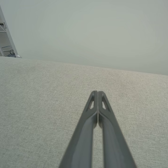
Seen from the camera, the spot at pixel x=104, y=15 lies at a depth of 52.9 centimeters.
The picture puts the spot at pixel x=163, y=155 at a depth of 19.3 centimeters.
The depth at the spot at pixel x=58, y=156 is 20.4 centimeters.
The spot at pixel x=28, y=60 sits 52.1 centimeters from the camera.
Of the spot at pixel x=31, y=130 and the spot at pixel x=76, y=73, the one sitting further away is the spot at pixel x=76, y=73.
The camera sees the spot at pixel x=102, y=80 at a depth of 37.5 centimeters.
